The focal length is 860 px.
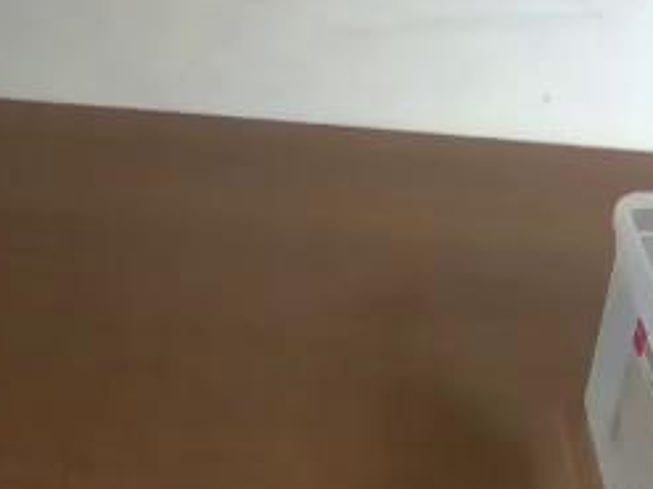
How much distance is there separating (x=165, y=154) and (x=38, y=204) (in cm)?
10.0

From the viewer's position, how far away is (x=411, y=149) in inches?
23.83

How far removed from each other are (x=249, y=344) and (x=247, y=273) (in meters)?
0.060

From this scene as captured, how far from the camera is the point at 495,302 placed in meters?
0.451

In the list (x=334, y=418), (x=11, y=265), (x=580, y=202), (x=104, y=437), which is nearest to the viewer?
(x=104, y=437)

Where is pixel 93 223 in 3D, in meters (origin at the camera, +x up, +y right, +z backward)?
(0.012, -0.134, -0.485)

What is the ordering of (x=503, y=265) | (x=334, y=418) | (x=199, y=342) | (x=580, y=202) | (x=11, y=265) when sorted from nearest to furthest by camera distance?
(x=334, y=418) < (x=199, y=342) < (x=11, y=265) < (x=503, y=265) < (x=580, y=202)

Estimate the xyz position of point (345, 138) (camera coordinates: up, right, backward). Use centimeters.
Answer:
(7.5, 1.2, -61.0)

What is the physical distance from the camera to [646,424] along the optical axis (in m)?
0.295

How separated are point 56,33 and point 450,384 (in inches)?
15.26

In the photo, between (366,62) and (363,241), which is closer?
(363,241)

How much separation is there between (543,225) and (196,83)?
263 millimetres

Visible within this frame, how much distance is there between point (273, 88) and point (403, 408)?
1.023ft

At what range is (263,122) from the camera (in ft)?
2.040

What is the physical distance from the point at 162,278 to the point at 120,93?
0.230 m

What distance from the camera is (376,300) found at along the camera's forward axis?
44.4cm

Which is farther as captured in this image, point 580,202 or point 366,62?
point 366,62

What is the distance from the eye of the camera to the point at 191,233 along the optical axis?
0.483 metres

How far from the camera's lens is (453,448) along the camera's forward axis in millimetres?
356

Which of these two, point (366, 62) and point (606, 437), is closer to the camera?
point (606, 437)

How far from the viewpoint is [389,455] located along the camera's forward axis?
349mm

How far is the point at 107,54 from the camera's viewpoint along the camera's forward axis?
1.989 ft

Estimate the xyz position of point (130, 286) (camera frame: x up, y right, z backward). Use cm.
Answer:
(-2.2, -10.1, -43.4)
